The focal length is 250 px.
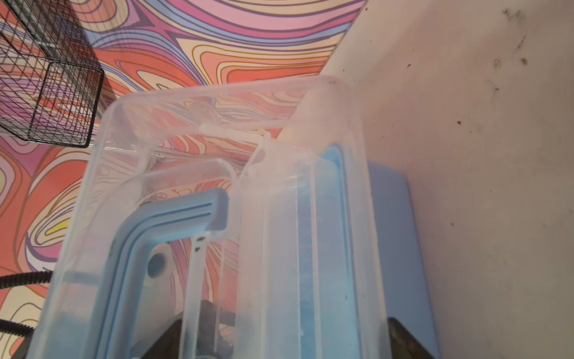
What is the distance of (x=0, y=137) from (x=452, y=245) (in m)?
1.13

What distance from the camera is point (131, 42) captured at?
465mm

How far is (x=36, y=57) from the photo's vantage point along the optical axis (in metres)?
0.44

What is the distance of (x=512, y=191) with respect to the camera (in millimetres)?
139

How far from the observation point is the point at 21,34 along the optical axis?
0.40m

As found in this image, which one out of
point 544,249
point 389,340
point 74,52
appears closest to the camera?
point 389,340

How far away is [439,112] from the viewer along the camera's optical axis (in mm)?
193

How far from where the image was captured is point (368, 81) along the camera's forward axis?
29.1cm

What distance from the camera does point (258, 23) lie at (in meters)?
0.41

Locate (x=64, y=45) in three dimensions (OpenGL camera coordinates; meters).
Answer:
(-0.390, 0.219, -0.432)

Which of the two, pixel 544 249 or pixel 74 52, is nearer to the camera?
pixel 544 249

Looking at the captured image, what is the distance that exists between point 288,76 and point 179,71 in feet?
0.76

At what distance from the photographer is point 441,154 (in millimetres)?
184

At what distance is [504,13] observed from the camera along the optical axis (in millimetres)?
160

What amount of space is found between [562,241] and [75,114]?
735mm

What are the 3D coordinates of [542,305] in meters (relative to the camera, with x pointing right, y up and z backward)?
(0.124, -0.057, -0.119)

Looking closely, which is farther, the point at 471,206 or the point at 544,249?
the point at 471,206

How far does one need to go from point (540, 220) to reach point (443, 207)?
2.11 inches

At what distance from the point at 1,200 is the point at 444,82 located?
3.573 ft

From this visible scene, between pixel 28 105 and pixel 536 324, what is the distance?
0.87 m

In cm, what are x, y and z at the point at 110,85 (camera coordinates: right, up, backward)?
(-41.9, 20.9, -58.4)

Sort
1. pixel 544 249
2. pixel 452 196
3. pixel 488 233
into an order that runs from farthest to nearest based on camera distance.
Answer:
pixel 452 196 → pixel 488 233 → pixel 544 249

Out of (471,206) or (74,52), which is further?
(74,52)
